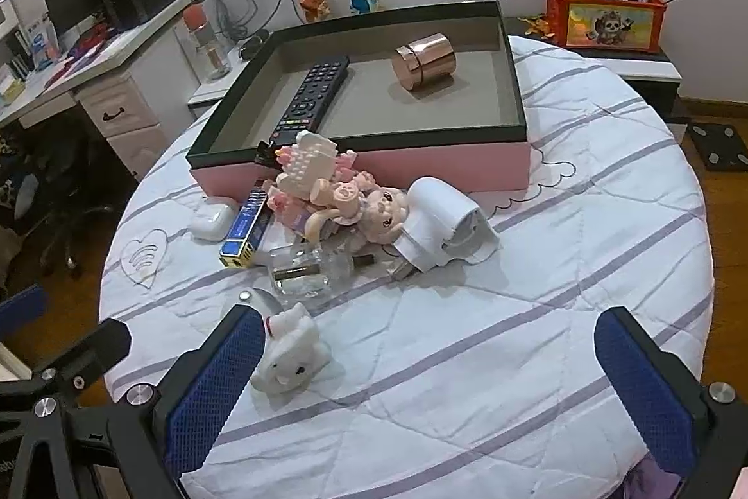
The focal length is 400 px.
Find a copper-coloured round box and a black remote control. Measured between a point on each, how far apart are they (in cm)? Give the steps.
Copper-coloured round box: pixel (425, 60), depth ~ 37.2 cm
Black remote control: pixel (318, 89), depth ~ 39.8 cm
Difference across the image ~ 11.5 cm
Depth difference = 39.8 - 37.2 = 2.6 cm
Total distance = sqrt(difference across the image**2 + depth difference**2) = sqrt(11.5**2 + 2.6**2) = 11.8 cm
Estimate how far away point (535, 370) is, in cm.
20.3
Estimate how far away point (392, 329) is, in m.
0.235
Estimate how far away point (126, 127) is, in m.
0.953
